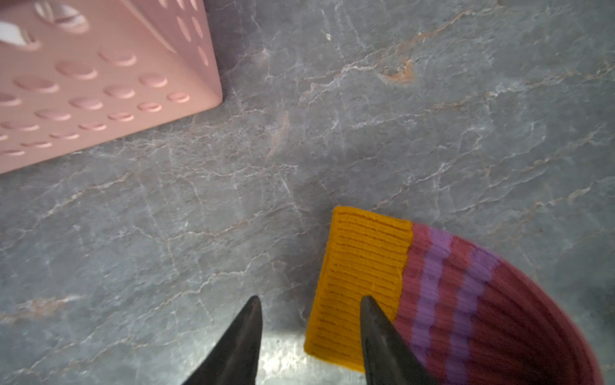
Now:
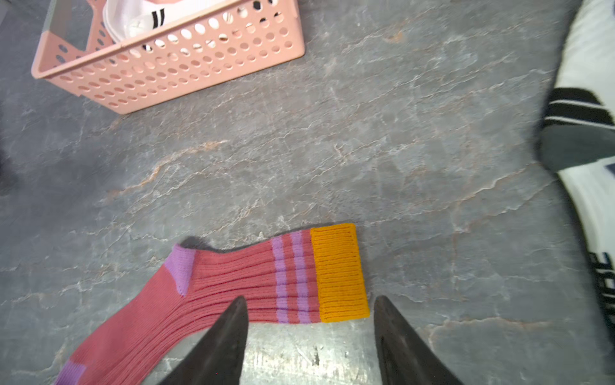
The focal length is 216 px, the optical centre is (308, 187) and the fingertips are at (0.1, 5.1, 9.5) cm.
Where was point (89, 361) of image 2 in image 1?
out of view
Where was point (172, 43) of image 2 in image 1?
out of view
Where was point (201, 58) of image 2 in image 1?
out of view
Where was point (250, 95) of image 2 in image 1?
[118, 190]
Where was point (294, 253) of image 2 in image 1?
out of view
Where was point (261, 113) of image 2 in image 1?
[145, 234]
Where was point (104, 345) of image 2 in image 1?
out of view
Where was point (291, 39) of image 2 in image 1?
[181, 89]
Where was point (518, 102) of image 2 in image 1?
[613, 227]
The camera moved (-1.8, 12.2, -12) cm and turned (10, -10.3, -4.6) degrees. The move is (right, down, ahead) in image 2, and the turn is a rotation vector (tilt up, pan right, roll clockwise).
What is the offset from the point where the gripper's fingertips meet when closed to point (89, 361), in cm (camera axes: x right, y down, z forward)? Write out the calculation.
Same point in image 1: out of view, so can't triangulate
Depth ≈ 21.1 cm
Right of the camera ≈ -21.5 cm
Down from the camera ≈ 15.9 cm
Offset = (right, down, depth) - fingertips = (-21.5, 15.9, 21.1) - (0.1, 5.1, 9.5) = (-21.6, 10.8, 11.6) cm
Between the fingers? no
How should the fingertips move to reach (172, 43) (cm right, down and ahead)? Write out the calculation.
Same point in image 1: out of view, so can't triangulate
Depth ≈ 21.2 cm
Right of the camera ≈ -13.5 cm
Down from the camera ≈ -13.1 cm
Offset = (right, down, depth) - fingertips = (-13.5, -13.1, 21.2) - (0.1, 5.1, 9.5) = (-13.6, -18.2, 11.7) cm
Between the fingers? no
